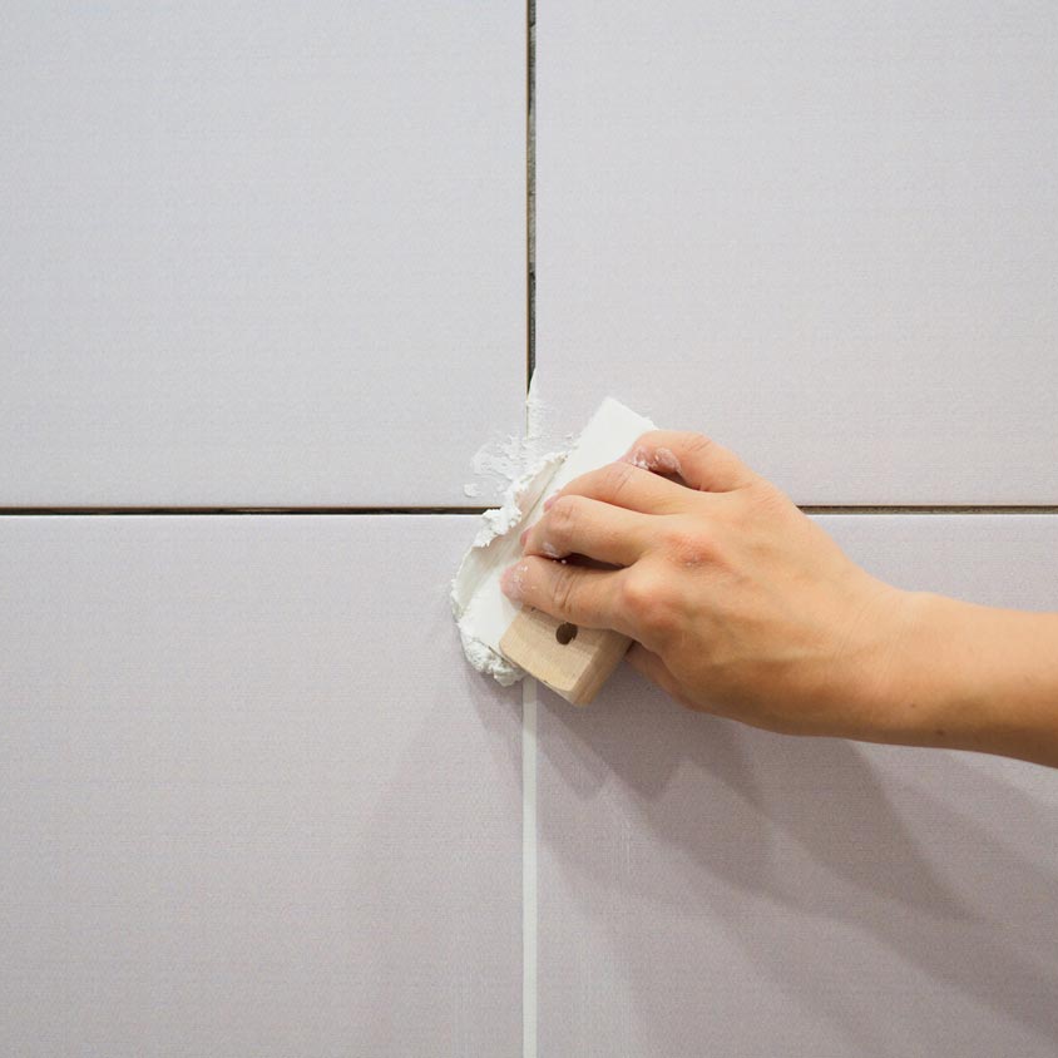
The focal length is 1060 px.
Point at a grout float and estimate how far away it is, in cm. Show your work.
Position in the image: (519, 515)
Edges: (466, 658), (609, 399)
Apparent span = sqrt((609 - 466)^2 + (658 - 399)^2) = 296 px
Physical span ≈ 11.5 cm
Distance from the camera = focal length * physical span / apparent span = 1060 * 11.5 / 296 = 41.2 cm
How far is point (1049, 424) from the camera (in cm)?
42.0
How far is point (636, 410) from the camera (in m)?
0.423
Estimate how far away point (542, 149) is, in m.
0.425
